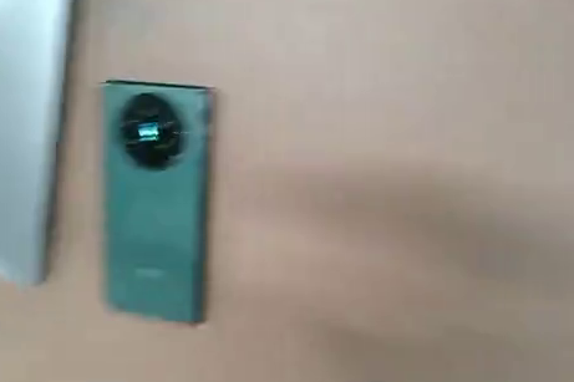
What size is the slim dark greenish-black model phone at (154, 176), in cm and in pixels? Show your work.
Actual size ≈ 15.3 cm
Endpoints: (149, 315), (158, 85)
Size in pixels = √((158 − 149)² + (315 − 85)²) = 230 px
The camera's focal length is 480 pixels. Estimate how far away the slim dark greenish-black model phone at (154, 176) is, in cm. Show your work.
Depth = focal length × actual size ÷ size in pixels = 480 × 15.3 ÷ 230 = 31.9 cm
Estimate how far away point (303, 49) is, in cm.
27.8
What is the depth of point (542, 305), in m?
0.29
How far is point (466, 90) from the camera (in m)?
0.27
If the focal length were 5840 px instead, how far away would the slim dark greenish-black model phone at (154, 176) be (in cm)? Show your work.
Depth = focal length × actual size ÷ size in pixels = 5840 × 15.3 ÷ 230 = 388.5 cm
